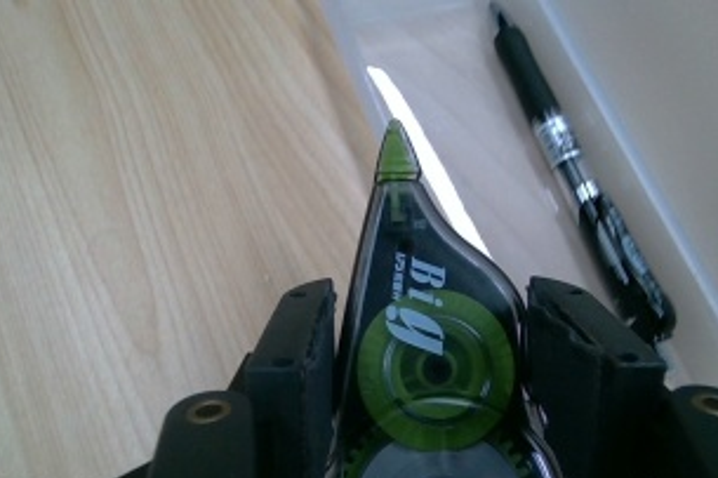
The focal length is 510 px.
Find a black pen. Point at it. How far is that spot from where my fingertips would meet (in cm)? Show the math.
Where the fingertips would meet: pixel (430, 312), depth ≈ 11.2 cm
Black pen: pixel (641, 300), depth ≈ 15.5 cm
Forward = object depth - fingertip depth = 15.5 - 11.2 = 4.3 cm
Right of the fingertips ≈ 6.8 cm
Down from the fingertips ≈ -0.1 cm
Distance = √(forward² + right² + down²) = √(4.3² + 6.8² + (-0.1)²) = 8.0 cm
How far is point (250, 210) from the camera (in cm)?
16.6
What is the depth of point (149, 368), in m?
0.146
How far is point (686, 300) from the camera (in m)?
0.172
